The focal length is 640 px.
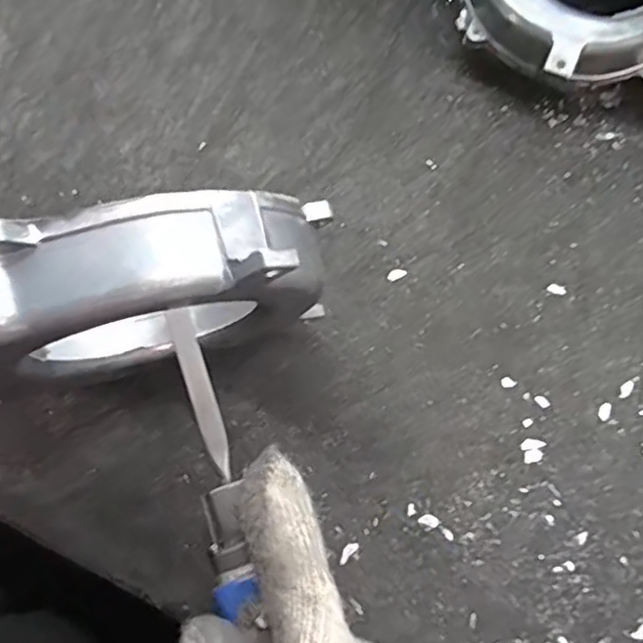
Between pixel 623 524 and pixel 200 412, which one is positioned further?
pixel 623 524

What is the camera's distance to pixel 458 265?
326 millimetres

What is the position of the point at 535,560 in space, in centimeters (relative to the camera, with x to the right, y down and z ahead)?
(9.6, 10.6, 28.4)

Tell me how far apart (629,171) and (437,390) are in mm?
163

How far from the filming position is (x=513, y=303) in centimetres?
32.0

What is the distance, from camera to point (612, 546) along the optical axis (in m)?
0.286

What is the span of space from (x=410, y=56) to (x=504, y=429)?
0.217 meters

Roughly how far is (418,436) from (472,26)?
8.62 inches

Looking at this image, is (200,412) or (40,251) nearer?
(40,251)

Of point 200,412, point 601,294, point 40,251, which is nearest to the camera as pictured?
point 40,251

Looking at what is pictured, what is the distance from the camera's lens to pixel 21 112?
352mm

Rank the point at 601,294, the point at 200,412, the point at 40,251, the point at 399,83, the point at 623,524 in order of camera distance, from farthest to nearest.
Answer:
the point at 399,83
the point at 601,294
the point at 623,524
the point at 200,412
the point at 40,251

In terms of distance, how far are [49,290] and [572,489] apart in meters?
0.238

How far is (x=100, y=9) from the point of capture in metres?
0.376

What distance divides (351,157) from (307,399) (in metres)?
0.135

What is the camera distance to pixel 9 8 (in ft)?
1.232

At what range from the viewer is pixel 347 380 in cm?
30.9

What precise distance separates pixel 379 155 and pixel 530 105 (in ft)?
0.301

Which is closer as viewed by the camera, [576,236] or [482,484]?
[482,484]

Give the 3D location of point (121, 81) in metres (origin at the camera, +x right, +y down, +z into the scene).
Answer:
(-0.111, -0.134, 0.358)

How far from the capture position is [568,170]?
343 millimetres

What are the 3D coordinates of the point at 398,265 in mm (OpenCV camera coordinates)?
(40, -29, 326)

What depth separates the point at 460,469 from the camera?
296mm
